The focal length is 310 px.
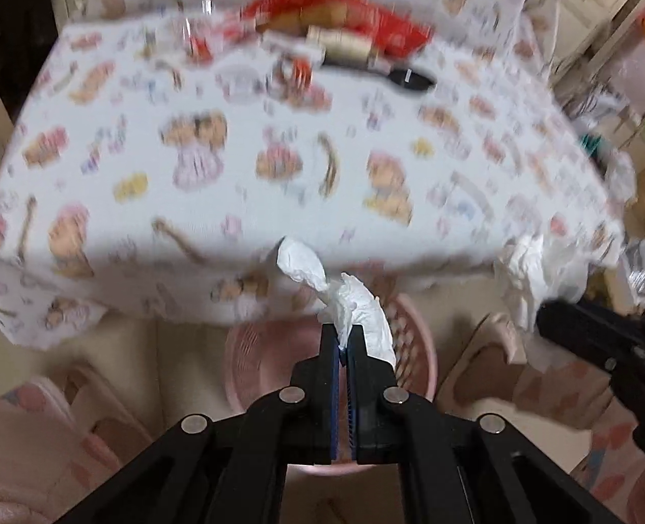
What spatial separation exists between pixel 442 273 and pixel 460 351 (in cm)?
50.0

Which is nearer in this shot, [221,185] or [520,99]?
[221,185]

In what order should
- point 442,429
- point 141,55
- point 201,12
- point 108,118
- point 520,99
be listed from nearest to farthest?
1. point 442,429
2. point 108,118
3. point 141,55
4. point 201,12
5. point 520,99

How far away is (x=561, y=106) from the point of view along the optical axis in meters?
0.687

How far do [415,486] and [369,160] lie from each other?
15.6cm

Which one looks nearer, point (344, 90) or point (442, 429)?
point (442, 429)

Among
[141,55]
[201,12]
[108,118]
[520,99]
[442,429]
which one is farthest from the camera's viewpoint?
[520,99]

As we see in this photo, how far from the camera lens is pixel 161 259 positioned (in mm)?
127

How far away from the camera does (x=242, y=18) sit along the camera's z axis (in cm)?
16.6

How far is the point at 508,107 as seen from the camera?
9.83 inches

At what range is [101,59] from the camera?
15.3cm

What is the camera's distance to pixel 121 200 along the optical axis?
0.401 ft

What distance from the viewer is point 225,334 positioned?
0.515 metres

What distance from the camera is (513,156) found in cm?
21.3

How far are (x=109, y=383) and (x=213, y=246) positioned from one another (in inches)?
19.16

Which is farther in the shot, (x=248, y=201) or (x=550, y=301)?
(x=248, y=201)

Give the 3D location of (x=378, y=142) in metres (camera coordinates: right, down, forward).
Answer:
(0.033, -0.071, 0.174)

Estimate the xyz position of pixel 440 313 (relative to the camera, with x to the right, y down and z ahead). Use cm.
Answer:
(24.7, 11.1, 61.9)

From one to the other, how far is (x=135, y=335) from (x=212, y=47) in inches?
18.81

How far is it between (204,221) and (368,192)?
0.082 meters

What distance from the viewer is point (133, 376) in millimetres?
440

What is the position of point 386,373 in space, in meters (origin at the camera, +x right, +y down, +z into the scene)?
(0.020, 0.034, 0.091)

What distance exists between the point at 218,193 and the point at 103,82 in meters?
0.134
